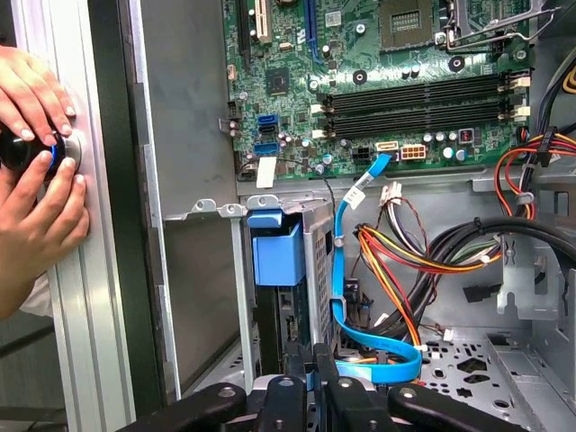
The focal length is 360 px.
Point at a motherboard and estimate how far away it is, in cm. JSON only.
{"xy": [338, 83], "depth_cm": 30.3}
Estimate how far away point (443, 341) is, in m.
0.311
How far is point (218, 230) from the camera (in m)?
0.309
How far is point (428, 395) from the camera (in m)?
0.098
